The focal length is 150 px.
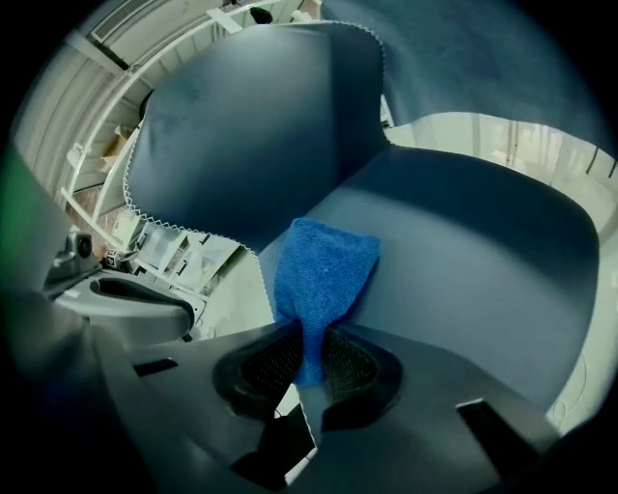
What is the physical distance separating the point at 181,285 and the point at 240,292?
0.746 meters

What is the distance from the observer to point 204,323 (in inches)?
46.10

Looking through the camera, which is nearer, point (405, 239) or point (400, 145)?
point (405, 239)

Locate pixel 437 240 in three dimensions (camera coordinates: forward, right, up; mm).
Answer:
(114, 122, 7)

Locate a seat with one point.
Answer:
[463, 242]

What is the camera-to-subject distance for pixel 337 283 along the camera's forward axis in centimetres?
11.1

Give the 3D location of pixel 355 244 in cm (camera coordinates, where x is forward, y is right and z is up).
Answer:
(12.5, 4.0, 0.3)

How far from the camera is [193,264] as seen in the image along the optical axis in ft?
3.757

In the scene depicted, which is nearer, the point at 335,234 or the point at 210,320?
the point at 335,234

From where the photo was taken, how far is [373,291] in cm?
12.7

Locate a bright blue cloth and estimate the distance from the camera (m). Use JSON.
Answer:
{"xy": [321, 275], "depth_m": 0.112}

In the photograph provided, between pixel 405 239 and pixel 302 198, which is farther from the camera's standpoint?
pixel 302 198

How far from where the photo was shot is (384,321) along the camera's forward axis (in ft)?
0.352

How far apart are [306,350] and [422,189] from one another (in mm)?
220

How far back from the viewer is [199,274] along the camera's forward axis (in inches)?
48.10

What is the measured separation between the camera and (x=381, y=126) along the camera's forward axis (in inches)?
8.85

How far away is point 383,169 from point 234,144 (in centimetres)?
24.3

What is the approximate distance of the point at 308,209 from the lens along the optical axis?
10.29 inches

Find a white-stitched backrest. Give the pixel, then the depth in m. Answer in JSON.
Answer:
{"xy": [252, 126], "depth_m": 0.170}

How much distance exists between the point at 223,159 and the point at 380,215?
9.28 inches
